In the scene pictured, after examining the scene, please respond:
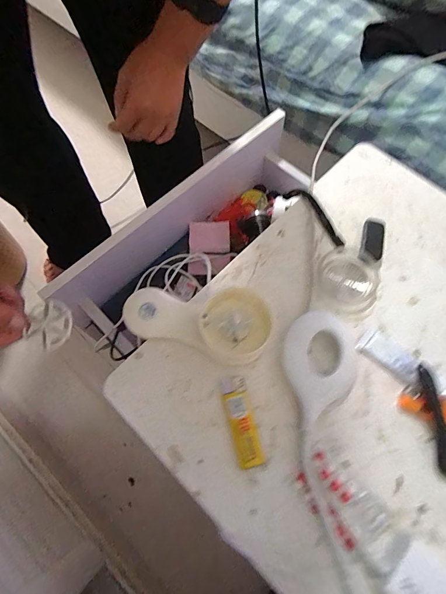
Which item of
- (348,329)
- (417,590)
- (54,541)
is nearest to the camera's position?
(417,590)

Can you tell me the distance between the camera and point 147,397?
33.1cm

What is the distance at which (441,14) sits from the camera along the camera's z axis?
0.526m

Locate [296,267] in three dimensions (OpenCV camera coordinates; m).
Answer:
(0.085, -0.034, 0.385)

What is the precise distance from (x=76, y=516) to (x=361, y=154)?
29.94 inches

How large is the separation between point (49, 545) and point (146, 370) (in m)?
0.376

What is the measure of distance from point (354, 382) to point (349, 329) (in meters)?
0.056

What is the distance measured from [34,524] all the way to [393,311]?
0.598 meters

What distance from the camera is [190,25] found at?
366 millimetres

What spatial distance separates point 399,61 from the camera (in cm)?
51.6

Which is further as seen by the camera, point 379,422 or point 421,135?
point 421,135

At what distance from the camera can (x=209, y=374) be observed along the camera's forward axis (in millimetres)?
340

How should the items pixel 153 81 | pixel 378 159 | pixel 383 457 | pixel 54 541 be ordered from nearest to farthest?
pixel 383 457, pixel 153 81, pixel 378 159, pixel 54 541

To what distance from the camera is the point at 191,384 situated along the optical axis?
337 millimetres

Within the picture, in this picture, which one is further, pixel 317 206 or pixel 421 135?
pixel 421 135

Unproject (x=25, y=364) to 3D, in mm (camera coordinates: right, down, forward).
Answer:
(-482, 166, 811)

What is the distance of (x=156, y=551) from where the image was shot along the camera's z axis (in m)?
0.652

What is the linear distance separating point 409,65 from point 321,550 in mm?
654

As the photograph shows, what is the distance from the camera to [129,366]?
13.47 inches

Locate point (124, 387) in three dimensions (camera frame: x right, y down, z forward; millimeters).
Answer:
(-99, 90, 333)

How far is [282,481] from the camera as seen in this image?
1.009ft

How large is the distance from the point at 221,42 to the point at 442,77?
0.396 m

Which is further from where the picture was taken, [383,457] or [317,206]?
[317,206]
